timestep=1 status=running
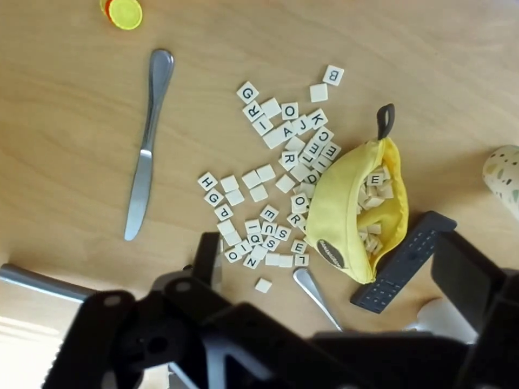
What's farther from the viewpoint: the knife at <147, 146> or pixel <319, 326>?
Pixel <319, 326>.
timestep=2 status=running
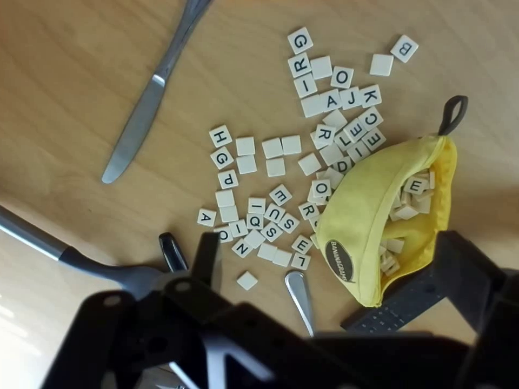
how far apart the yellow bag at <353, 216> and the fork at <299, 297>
About 5.2 inches.
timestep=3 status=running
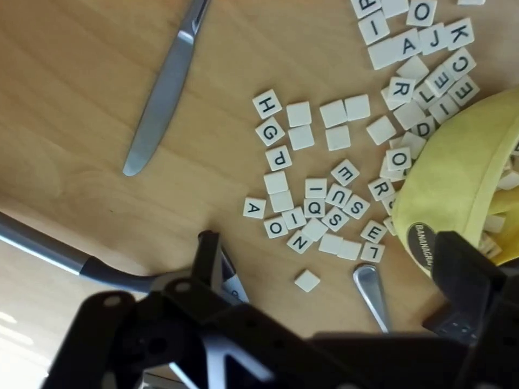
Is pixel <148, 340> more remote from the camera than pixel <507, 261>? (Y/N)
N.
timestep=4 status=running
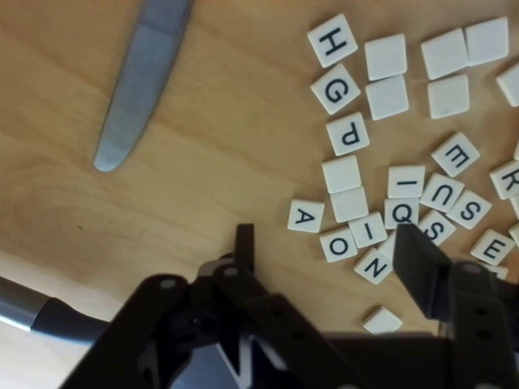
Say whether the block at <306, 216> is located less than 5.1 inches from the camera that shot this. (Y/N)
N.
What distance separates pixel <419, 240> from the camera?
About 5.7 inches.
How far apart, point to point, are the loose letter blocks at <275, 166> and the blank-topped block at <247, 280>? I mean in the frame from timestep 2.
About 5.6 inches.
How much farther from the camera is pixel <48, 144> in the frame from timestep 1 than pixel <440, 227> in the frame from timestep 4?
10.0 inches.
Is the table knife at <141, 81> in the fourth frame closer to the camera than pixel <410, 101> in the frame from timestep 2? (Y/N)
Y.
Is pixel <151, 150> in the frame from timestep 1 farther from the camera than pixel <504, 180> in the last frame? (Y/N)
Y.
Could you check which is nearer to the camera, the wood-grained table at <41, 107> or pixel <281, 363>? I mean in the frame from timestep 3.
Pixel <281, 363>.
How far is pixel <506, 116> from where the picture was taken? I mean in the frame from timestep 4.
About 8.0 inches.
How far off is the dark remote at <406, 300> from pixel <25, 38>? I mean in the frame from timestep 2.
About 19.0 inches.
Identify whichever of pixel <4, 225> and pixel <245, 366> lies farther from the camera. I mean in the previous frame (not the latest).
Pixel <4, 225>.
